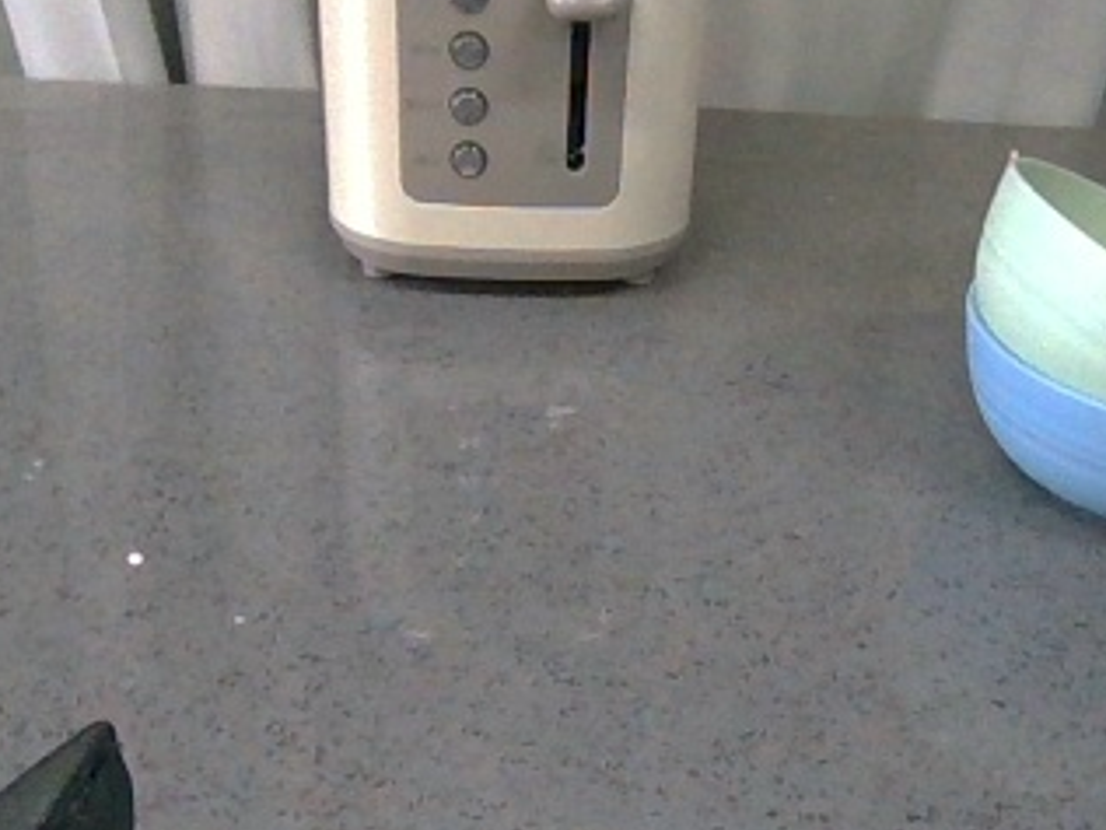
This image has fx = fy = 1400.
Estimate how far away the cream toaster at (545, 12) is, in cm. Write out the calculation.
True size ≈ 14.2 cm
Edge pixels: (321, 6), (703, 17)
Size in pixels = √((703 − 321)² + (17 − 6)²) = 382 px
Depth = focal length × true size / size in pixels = 1400 × 14.2 / 382 = 52.0 cm
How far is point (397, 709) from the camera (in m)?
0.368
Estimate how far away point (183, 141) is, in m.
0.719
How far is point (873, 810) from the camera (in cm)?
34.3
